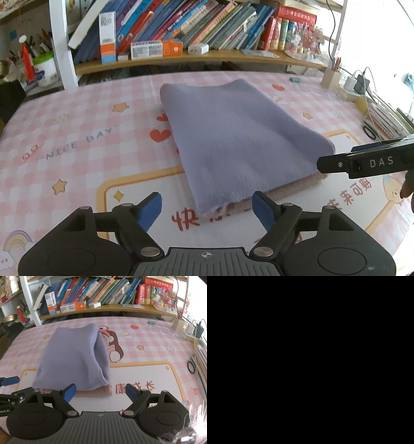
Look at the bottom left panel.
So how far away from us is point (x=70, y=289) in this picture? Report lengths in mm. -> Looks like 421 millimeters.
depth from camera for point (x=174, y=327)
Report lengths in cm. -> 37.2 centimeters, roughly.
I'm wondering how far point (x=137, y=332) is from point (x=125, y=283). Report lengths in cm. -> Around 31.6 centimeters.
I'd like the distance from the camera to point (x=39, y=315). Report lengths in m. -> Estimated at 0.490 meters.
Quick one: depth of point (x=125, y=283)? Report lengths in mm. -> The depth is 390 millimeters.
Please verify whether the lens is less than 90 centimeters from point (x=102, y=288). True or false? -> True
